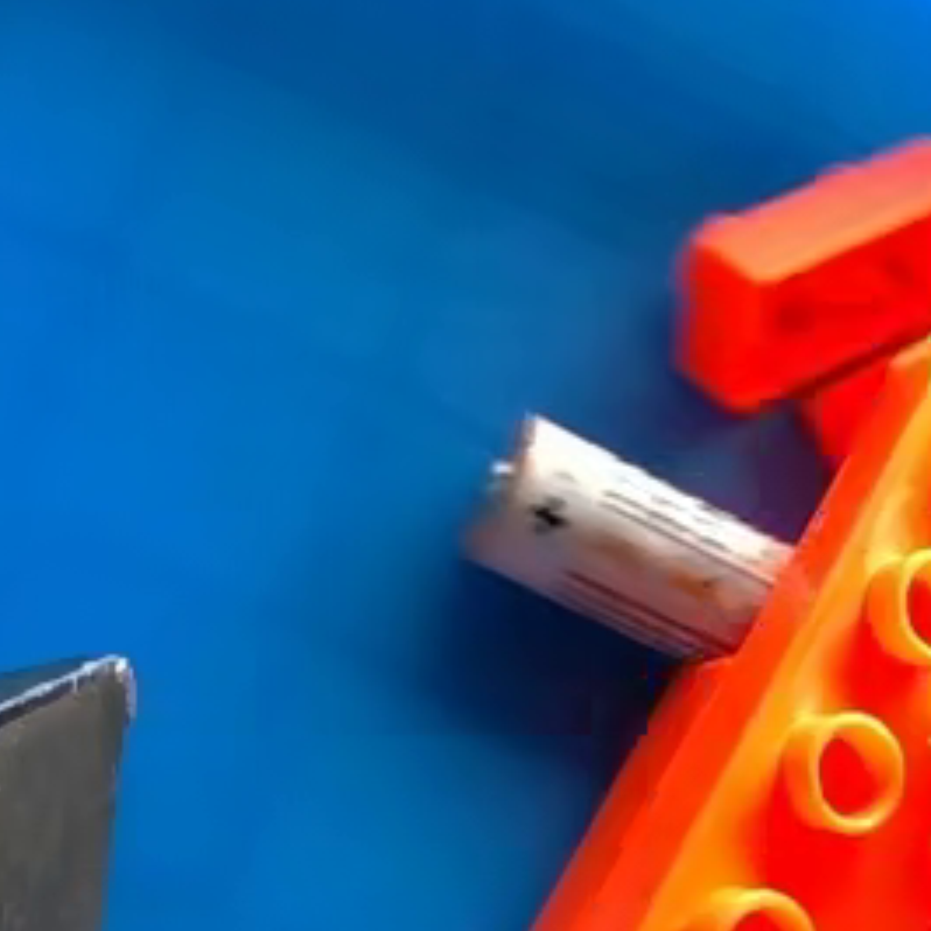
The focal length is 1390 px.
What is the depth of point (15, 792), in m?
0.078
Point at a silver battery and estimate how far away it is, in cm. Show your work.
Pixel: (575, 523)
Edges: (492, 481), (755, 612)
Size in the image = √((755 − 492)² + (612 − 481)²) = 294 px
True size ≈ 2.9 cm
Depth = focal length × true size ÷ size in the image = 1390 × 2.9 ÷ 294 = 13.7 cm
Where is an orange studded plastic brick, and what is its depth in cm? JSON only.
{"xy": [796, 887], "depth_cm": 12.3}
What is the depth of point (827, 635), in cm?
12.6
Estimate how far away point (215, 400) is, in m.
0.140
